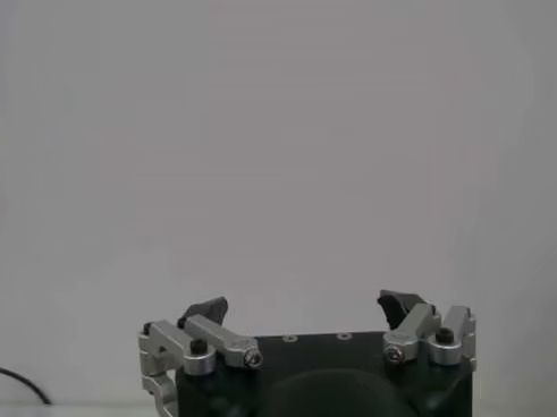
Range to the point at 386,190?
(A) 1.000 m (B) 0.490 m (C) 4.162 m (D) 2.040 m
(B) 0.490 m
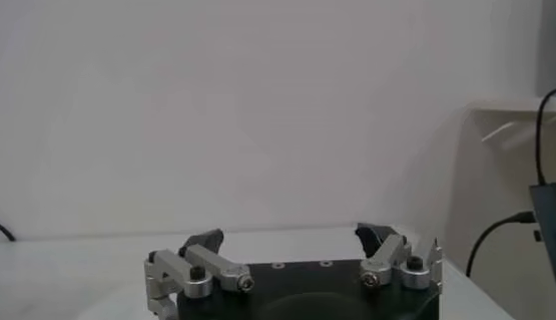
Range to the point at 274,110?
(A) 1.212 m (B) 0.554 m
(B) 0.554 m
